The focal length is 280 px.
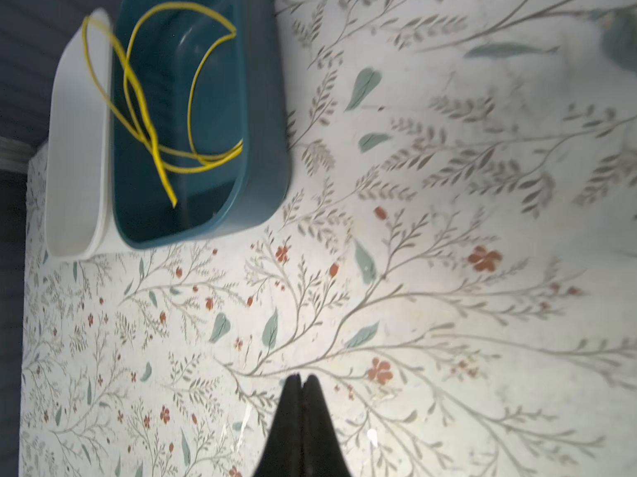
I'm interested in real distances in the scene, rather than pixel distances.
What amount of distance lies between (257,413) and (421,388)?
135 millimetres

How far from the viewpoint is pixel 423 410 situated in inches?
6.72

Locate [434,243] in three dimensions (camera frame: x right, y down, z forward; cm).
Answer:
(7.0, 0.2, 17.3)

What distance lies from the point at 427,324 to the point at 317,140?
5.69 inches

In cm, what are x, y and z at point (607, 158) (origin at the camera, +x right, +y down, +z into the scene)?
(13.6, -3.6, 13.9)

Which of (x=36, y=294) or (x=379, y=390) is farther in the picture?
(x=36, y=294)

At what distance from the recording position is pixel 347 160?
0.204 meters

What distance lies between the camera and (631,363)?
132 millimetres

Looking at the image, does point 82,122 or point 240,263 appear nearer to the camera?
point 240,263

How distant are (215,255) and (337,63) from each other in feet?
0.621

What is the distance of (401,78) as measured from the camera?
0.188 meters

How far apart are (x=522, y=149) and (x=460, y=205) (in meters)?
0.040

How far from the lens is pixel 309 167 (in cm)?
21.9

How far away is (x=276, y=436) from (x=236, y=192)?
127 millimetres

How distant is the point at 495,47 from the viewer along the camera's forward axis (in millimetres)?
163

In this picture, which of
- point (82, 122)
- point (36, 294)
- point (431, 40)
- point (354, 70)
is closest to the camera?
point (431, 40)

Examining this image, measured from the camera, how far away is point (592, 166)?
0.465 feet

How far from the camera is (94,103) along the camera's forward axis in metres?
0.362

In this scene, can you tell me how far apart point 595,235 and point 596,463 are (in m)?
0.097

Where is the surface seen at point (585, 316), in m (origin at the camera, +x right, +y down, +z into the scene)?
(0.126, 0.035, 0.140)

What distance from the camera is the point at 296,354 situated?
0.215 m

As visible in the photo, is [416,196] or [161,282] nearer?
[416,196]

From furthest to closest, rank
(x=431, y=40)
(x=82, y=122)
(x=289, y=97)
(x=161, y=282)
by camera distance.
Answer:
1. (x=82, y=122)
2. (x=161, y=282)
3. (x=289, y=97)
4. (x=431, y=40)
